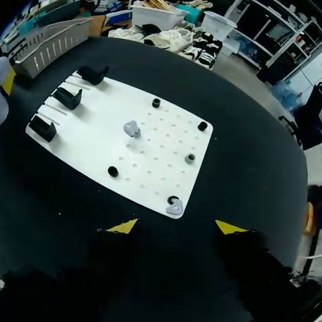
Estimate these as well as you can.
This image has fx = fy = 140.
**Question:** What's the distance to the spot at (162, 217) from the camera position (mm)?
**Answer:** 170 millimetres.

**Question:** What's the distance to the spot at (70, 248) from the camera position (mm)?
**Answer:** 133 millimetres.

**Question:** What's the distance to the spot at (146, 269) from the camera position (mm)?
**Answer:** 143 millimetres.

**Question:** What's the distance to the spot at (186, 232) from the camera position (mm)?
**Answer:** 168 millimetres.

